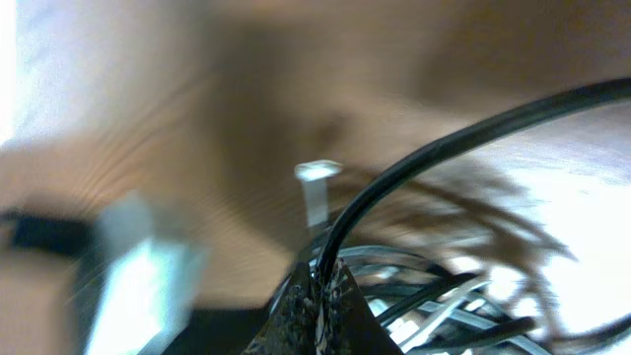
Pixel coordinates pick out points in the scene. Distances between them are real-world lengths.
d(the spot at pixel (113,36), the spot at pixel (186,54)): 120 mm.
measured depth of the spot at pixel (164,126): 288 mm.
the spot at pixel (62,29)/the spot at pixel (470,313) farther from lens: The spot at pixel (62,29).
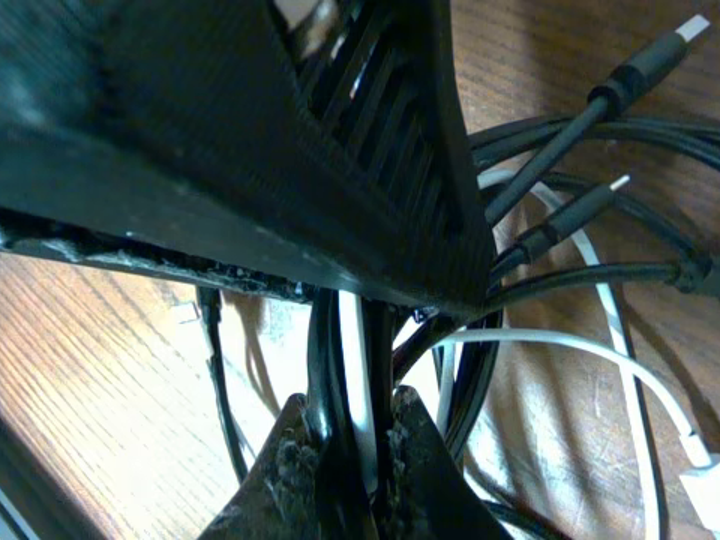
d(the spot at pixel (612,402), the spot at pixel (653,326)): 25 mm.
measured depth of the spot at pixel (516,248): 110 mm.
the spot at pixel (570,108)/the spot at pixel (321,510) farther from lens: The spot at pixel (570,108).
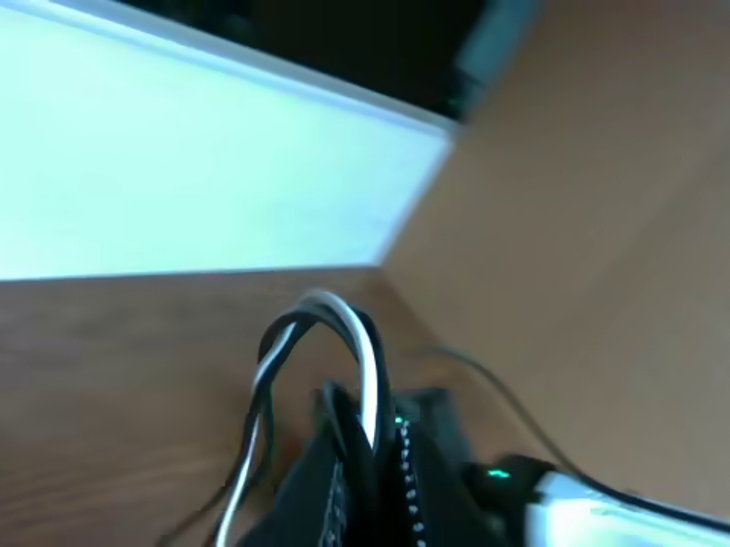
d(the spot at pixel (504,353), the spot at pixel (688,426)): 341 mm.
measured depth of the spot at pixel (665,228): 816 mm.
the spot at pixel (333,82)/the spot at pixel (504,353) farther from lens: The spot at pixel (504,353).
